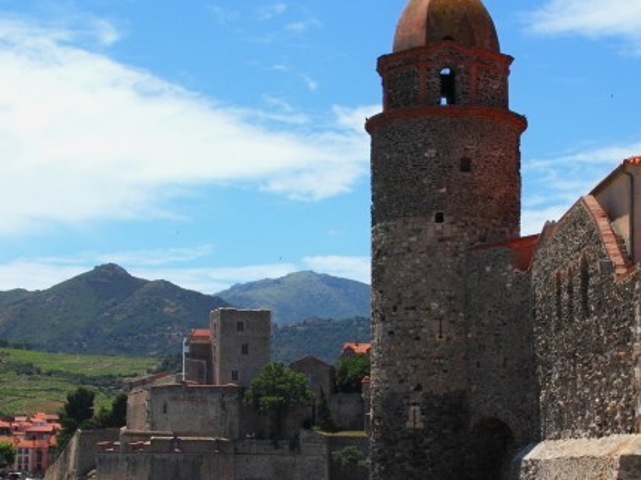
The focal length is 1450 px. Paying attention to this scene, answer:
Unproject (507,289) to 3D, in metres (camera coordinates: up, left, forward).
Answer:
(-1.25, -4.77, 36.79)

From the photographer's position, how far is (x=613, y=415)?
27956mm

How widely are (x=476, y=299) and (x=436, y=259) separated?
4.93ft

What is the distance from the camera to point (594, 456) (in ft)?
89.2

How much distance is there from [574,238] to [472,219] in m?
7.11

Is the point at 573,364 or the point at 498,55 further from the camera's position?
the point at 498,55

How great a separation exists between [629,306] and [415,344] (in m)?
11.6

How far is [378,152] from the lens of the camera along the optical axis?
39270 millimetres

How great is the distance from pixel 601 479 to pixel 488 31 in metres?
16.4

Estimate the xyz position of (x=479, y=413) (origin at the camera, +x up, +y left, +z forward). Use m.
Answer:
(-4.55, -4.16, 37.67)

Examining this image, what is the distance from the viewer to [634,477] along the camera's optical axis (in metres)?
25.4

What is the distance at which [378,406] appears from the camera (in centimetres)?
3890

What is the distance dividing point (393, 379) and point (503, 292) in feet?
13.0

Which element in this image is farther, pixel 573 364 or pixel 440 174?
pixel 440 174

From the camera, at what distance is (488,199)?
38.5 metres

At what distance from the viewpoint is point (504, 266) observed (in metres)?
37.0

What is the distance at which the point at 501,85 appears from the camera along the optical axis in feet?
129

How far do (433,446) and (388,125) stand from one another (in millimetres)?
8627

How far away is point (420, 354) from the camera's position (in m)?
38.3

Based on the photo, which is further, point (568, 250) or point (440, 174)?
point (440, 174)

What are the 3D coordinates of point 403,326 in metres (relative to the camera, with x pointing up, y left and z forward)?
(-2.30, -2.22, 38.53)
